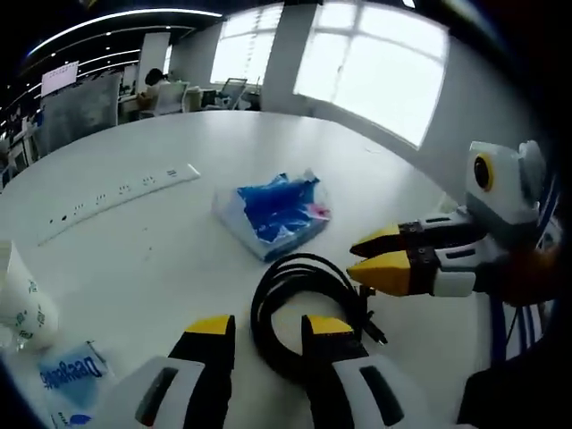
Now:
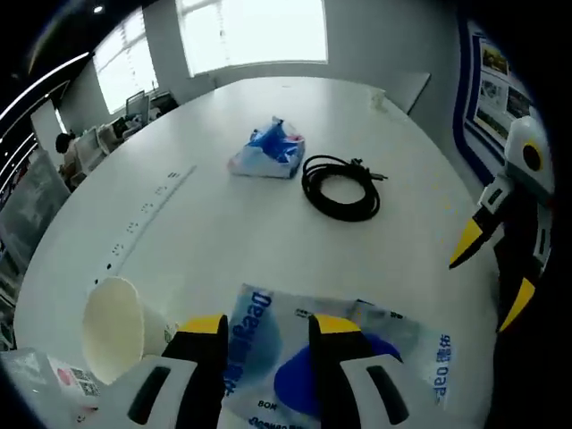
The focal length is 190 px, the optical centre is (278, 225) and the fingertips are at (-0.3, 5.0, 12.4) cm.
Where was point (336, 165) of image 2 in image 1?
[333, 280]
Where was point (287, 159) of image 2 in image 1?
[276, 235]
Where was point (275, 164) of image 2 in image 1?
[253, 235]
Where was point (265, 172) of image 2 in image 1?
[243, 234]
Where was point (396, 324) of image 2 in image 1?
out of view
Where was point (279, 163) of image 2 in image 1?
[257, 236]
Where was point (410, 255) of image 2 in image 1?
out of view
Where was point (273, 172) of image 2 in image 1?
[251, 241]
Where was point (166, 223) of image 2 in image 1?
[120, 219]
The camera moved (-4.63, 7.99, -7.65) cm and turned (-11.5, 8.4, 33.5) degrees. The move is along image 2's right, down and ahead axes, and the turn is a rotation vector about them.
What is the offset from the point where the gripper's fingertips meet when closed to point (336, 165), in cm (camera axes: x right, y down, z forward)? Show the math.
Match in image 1: (333, 280)
Lens distortion: too large to triangulate
Depth by eye ~ 27.0 cm
Right of the camera ~ 8.8 cm
Down from the camera ~ -9.1 cm
Offset = (right, down, depth) - fingertips = (8.8, -9.1, 27.0) - (-0.3, 5.0, 12.4) = (9.1, -14.1, 14.6) cm
Between the fingers? no
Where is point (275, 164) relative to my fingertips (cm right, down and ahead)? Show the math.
Match in image 1: (253, 235)
Lens distortion: small
Corrected for the turn = (253, 235) rotated by (11.5, -8.4, -33.5) degrees = (224, 219)
Disparity in y = 219 - 164 = 55 px
Pixels from centre = 219 - 225 = -6 px
Depth = (focal length * move down - pixels from centre * move ahead) / disparity = (190 * 7.99 - (-6) * (-7.65)) / 55 = (1518.1 - 45.9) / 55 = 1472.2 / 55 = 26.8 cm
Right of the camera ~ -0.4 cm
Down from the camera ~ -8.8 cm
Offset = (right, down, depth) - fingertips = (-0.4, -8.8, 26.8) - (-0.3, 5.0, 12.4) = (-0.1, -13.8, 14.4) cm
Between the fingers? no
